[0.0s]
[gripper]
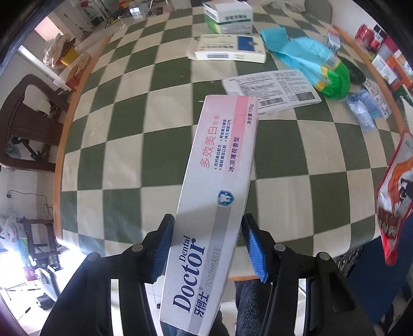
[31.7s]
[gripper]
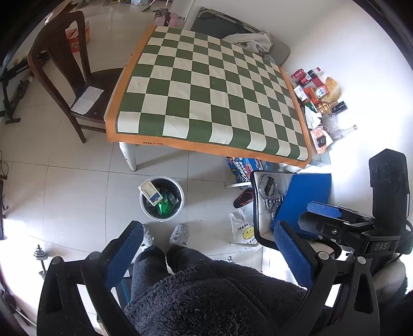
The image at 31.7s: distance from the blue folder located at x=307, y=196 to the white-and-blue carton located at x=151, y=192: 897 mm.
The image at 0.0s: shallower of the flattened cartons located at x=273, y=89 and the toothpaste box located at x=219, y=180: The toothpaste box.
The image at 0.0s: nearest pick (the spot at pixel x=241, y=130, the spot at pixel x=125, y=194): The spot at pixel x=241, y=130.
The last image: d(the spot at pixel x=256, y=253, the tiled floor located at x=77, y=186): 1548 mm.
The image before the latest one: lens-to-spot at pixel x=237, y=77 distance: 236 mm.
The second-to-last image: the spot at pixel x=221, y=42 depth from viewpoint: 234 mm.
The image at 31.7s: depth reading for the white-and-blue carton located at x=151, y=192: 793 mm.
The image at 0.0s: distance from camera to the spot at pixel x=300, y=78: 224 mm.
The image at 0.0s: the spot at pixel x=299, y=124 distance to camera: 207 mm.
